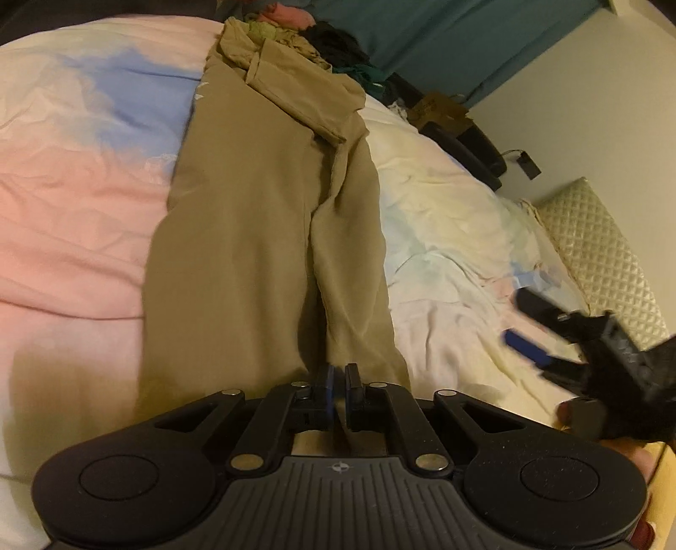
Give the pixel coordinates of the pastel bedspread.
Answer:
(76,178)

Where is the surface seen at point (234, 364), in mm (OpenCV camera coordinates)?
(-60, 39, 165)

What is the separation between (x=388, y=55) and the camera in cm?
134.0

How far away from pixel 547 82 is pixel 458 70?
0.574 metres

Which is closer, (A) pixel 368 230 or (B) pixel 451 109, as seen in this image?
(A) pixel 368 230

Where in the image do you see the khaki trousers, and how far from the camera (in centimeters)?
(262,220), 23.0 centimeters

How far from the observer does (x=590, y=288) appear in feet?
3.790

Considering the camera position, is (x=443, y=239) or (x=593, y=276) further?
(x=593, y=276)

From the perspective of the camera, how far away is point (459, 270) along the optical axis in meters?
0.459

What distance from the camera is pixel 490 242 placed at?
0.681 m

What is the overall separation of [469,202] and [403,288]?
0.481 meters

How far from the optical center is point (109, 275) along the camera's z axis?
0.139 metres

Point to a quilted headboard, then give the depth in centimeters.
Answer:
[604, 250], 109.6 centimeters

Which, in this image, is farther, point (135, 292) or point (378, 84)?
point (378, 84)

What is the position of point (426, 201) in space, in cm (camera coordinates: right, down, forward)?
(15.1, -16.8, 53.9)

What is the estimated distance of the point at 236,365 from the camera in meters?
0.165

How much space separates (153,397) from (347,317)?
141 mm

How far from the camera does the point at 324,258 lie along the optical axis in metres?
0.249

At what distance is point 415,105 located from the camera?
4.973ft

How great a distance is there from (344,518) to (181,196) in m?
0.214
